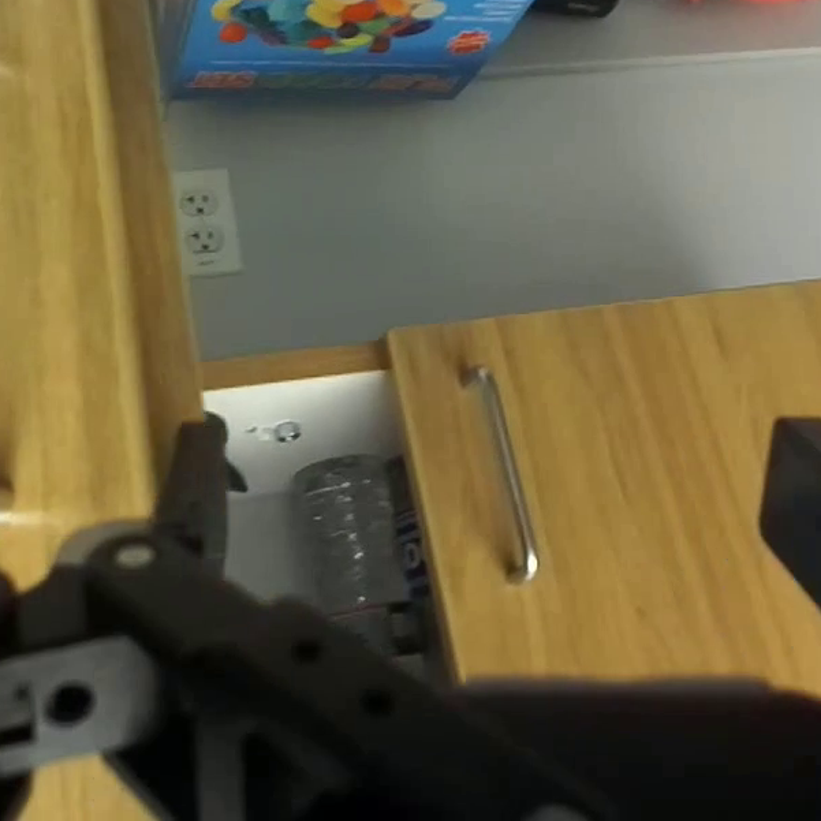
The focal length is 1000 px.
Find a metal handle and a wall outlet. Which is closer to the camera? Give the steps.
Metal handle: pixel (525, 570), depth ≈ 48.2 cm
Wall outlet: pixel (209, 242), depth ≈ 95.3 cm
Depths: 48.2 < 95.3
Closer to the camera: metal handle
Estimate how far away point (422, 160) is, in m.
1.006
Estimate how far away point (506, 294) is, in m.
0.978
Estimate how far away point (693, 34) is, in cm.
108.4
